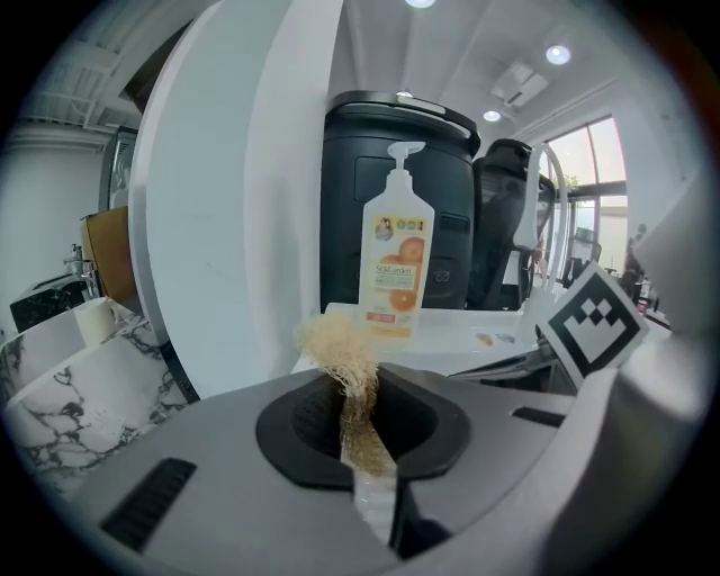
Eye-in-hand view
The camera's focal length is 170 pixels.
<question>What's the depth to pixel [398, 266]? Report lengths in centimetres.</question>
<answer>About 22.4 centimetres from the camera.</answer>
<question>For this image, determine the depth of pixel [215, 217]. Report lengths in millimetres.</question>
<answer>About 129 millimetres.</answer>
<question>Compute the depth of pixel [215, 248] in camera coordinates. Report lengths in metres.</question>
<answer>Roughly 0.138 metres from the viewpoint.</answer>
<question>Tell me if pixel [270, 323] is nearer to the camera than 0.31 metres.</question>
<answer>yes</answer>
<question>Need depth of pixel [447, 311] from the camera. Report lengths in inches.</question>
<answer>Its depth is about 13.3 inches.</answer>
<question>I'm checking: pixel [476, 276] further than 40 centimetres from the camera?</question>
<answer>yes</answer>
